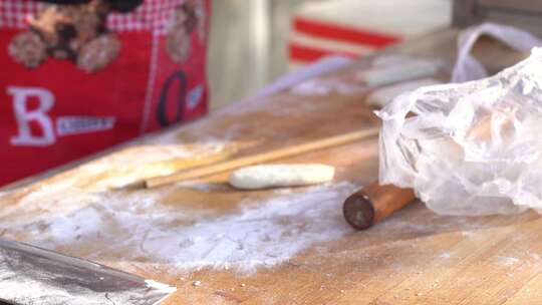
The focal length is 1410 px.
real distance the spot at (495, 193) to the raw dough piece seen at (280, 176) (m)	0.26
Distance (the thin wooden dowel seen at (261, 158), the spot at (212, 120)) (m)	0.19
the thin wooden dowel distance from viewpoint (m)	1.80
the raw dough piece seen at (280, 176) observed depth (m)	1.71
which nearer the spot at (212, 120) vs the spot at (149, 249)	spot at (149, 249)
deeper of the spot at (495, 193) and the spot at (118, 100)	spot at (118, 100)
distance the spot at (118, 100) to the spot at (149, 249) (m)	0.57
